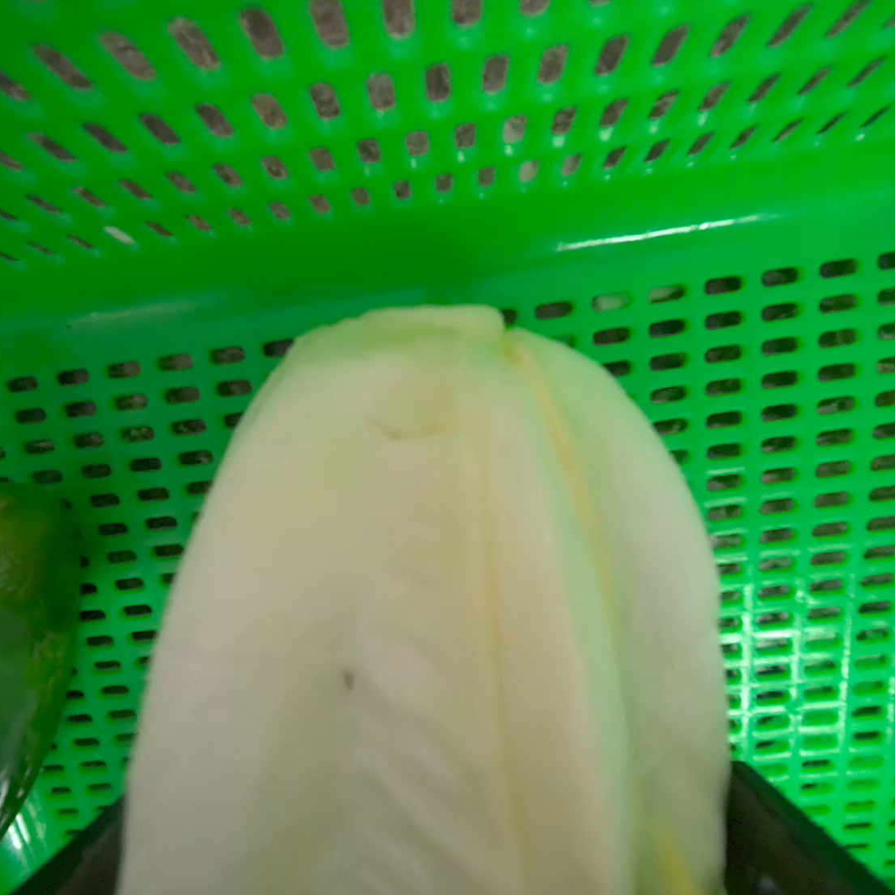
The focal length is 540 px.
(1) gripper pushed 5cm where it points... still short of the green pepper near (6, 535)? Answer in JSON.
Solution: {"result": false}
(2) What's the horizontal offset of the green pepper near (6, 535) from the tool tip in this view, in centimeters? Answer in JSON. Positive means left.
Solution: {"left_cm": 8.6}
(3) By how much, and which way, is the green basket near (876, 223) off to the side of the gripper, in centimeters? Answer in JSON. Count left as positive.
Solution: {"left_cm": -8.9}
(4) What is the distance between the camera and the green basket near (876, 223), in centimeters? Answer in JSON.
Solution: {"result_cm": 10.9}
